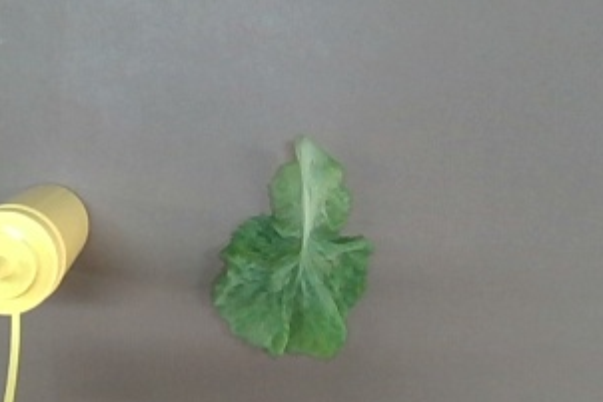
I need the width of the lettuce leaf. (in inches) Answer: Looks like 4.2 inches.
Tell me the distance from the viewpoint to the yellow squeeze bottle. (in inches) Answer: 17.2 inches.
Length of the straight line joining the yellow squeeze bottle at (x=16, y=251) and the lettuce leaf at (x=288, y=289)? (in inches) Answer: I'd say 9.4 inches.
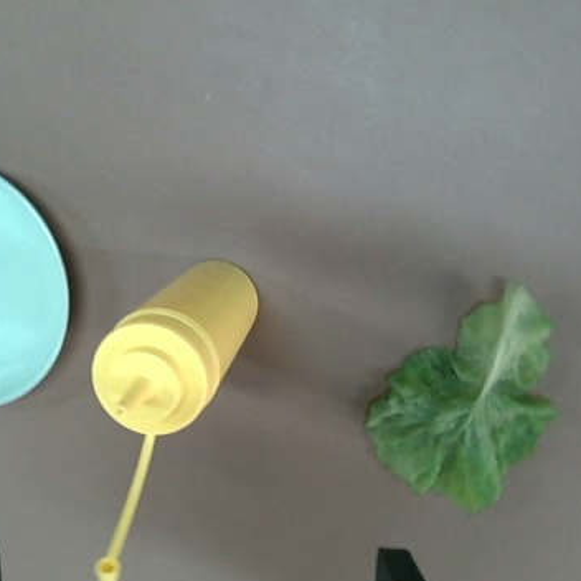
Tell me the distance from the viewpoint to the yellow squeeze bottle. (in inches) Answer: 12.2 inches.
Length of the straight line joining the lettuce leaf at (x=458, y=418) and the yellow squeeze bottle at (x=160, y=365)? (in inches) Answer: I'd say 9.4 inches.
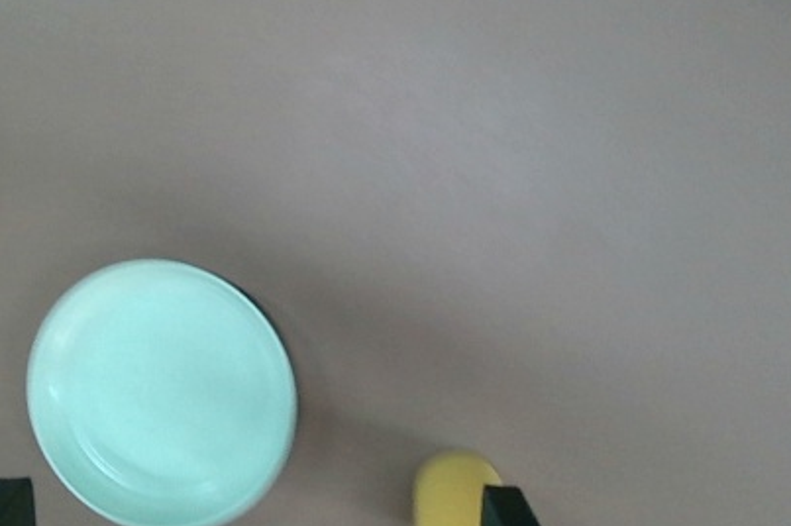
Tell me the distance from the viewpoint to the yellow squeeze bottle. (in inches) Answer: 19.5 inches.
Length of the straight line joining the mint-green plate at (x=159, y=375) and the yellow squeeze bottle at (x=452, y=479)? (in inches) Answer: I'd say 8.7 inches.
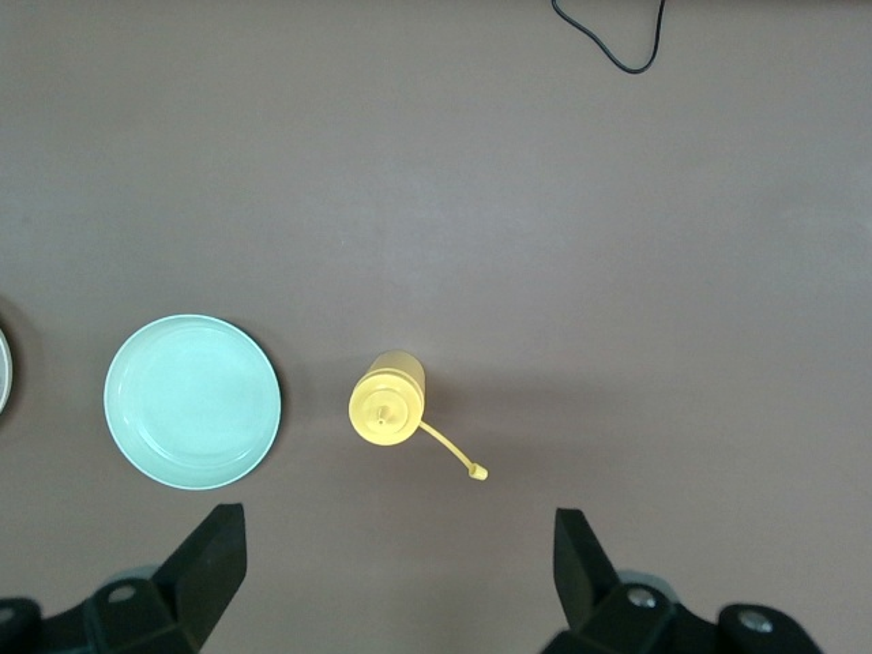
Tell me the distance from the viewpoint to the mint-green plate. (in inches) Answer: 23.6 inches.
